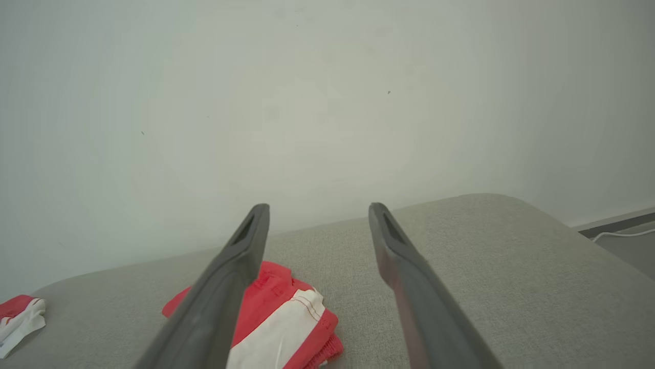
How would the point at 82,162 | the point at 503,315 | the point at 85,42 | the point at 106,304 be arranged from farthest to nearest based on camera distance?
the point at 82,162, the point at 85,42, the point at 106,304, the point at 503,315

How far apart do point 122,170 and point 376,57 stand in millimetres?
637

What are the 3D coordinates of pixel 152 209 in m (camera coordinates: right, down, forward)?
(-0.439, 0.067, 0.624)

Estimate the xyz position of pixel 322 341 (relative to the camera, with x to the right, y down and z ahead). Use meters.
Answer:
(-0.003, 0.138, 0.218)

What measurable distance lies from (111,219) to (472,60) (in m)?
0.937

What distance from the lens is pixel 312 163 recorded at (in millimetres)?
590

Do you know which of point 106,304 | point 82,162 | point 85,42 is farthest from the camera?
point 82,162

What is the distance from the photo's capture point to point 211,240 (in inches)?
25.99

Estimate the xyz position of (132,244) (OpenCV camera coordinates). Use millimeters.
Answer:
(-519, 164, 659)

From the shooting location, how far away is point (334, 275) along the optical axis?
1.088 feet

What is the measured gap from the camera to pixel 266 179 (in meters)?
0.601

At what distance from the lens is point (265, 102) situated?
538 mm

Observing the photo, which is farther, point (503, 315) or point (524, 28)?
point (524, 28)

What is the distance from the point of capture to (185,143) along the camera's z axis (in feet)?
1.854

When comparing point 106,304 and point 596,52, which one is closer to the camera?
point 106,304

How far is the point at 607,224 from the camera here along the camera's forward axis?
26.50 inches

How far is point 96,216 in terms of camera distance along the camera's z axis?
62.7cm

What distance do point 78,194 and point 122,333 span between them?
1.615 ft

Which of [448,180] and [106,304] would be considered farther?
[448,180]

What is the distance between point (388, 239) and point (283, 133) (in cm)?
50.4

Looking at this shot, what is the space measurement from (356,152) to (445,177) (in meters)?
0.228

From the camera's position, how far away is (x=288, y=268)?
1.210ft

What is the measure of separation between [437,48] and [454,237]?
0.386 meters
